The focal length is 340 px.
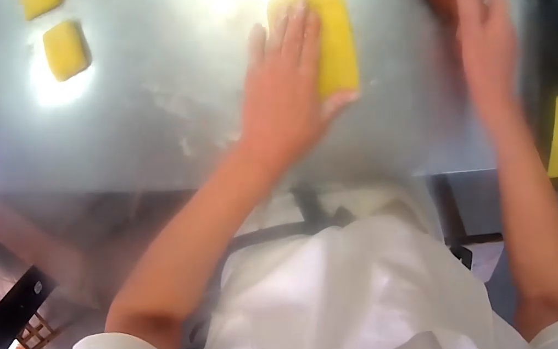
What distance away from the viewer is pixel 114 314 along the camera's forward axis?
12.49 inches

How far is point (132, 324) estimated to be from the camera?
0.318 meters

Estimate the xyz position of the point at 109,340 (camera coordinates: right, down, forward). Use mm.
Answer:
(-151, 151, 250)

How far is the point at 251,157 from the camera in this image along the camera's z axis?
1.156 ft

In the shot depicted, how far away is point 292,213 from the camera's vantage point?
1.336 ft

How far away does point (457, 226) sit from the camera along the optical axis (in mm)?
773

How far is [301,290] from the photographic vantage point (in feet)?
0.870

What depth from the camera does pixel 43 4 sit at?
0.337 metres

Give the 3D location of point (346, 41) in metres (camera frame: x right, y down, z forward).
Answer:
(0.077, -0.150, 0.356)

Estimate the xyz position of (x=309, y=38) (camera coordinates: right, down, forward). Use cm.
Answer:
(3.3, -14.7, 34.5)

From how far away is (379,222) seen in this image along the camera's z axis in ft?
1.028

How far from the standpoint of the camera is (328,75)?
35.7cm
